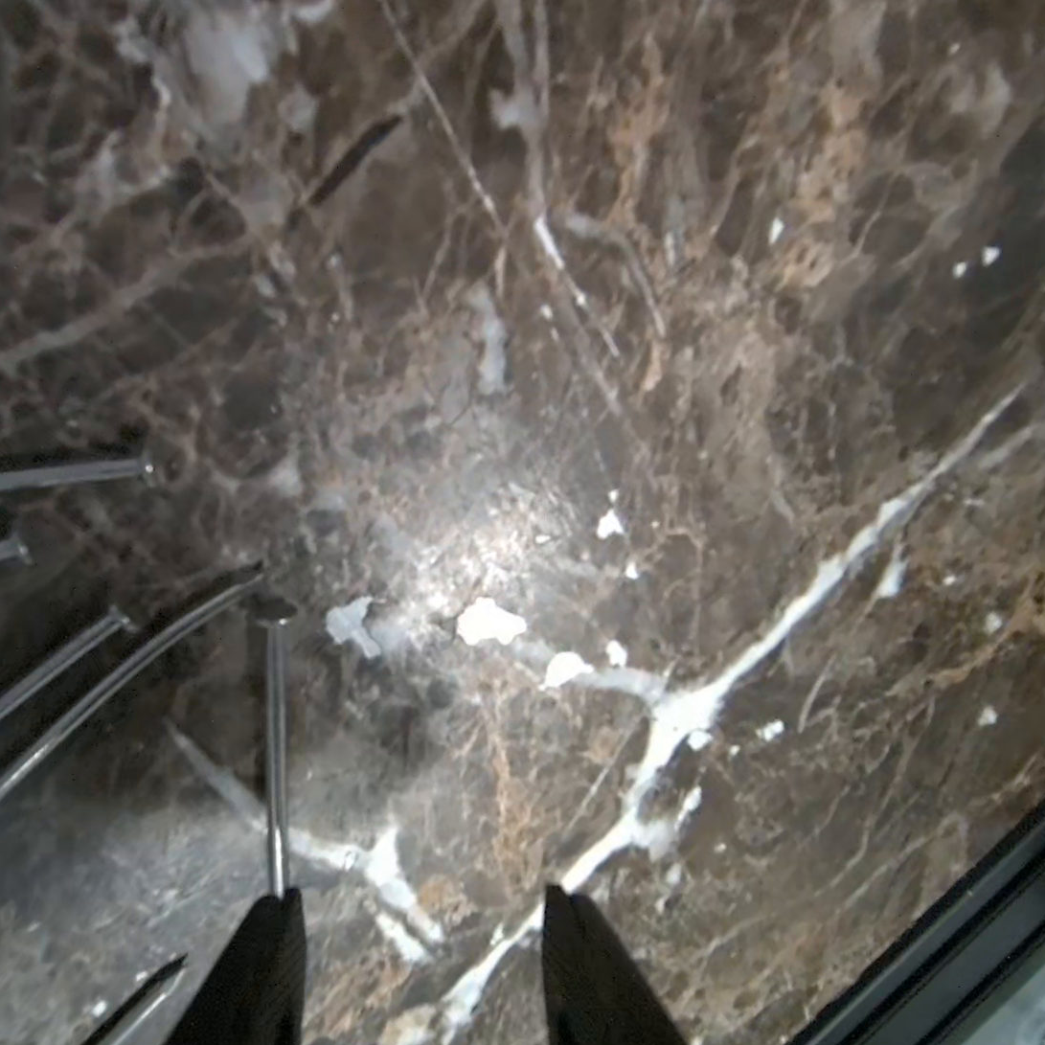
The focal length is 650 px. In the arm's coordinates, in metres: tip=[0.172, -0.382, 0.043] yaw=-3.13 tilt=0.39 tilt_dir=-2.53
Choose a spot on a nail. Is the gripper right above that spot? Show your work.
Nail: pixel (114, 620)
Going straight down, the gripper lands at: (382, 813)
Offset right in the picture ≈ -0.040 m
Offset up in the picture ≈ 0.041 m
Picture right, in the arm's axes = (cos(yaw), sin(yaw)) = (cos(-3.13), sin(-3.13)) = (-1.000, -0.012)
Picture up, in the arm's axes = (-sin(yaw), cos(yaw)) = (0.012, -1.000)
Move = offset right × picture right + offset up × picture up = -0.040 × (-1.000, -0.012) + 0.041 × (0.012, -1.000) = (0.040, -0.041) m
Goal = tip + move = (0.172, -0.382) + (0.040, -0.041) = (0.212, -0.423) m
Length of the move = √(0.040² + (-0.041)²) = 0.057 m
Lined up (within 0.02 m)? 0.057 ≥ 0.02, so no
